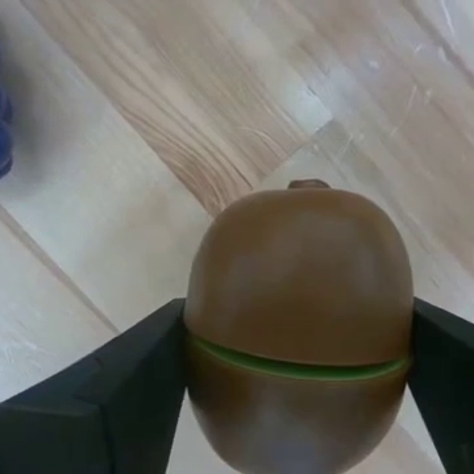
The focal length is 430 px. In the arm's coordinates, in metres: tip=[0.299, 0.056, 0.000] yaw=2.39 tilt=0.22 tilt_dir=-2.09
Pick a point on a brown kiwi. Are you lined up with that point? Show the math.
Brown kiwi: at (299, 335)
Going straight down, the gripper lands at: (294, 313)
Gap right in the picture ≈ -0.001 m
Gap up in the picture ≈ 0.005 m (measured parallel to the ground, though from here the point appears below the landing spot)
Picture right, in the arm's axes = (cos(yaw), sin(yaw)) = (cos(2.39), sin(2.39)) = (-0.731, 0.683)
Picture up, in the arm's axes = (-sin(yaw), cos(yaw)) = (-0.683, -0.731)
Move = gap right × picture right + gap up × picture up = -0.001 × (-0.731, 0.683) + 0.005 × (-0.683, -0.731) = (-0.003, -0.004) m
Goal = tip + move = (0.299, 0.056) + (-0.003, -0.004) = (0.296, 0.052) m
Length of the move = √((-0.003)² + (-0.004)²) = 0.005 m
Lined up (within 0.02 m)? 0.005 < 0.02, so yes
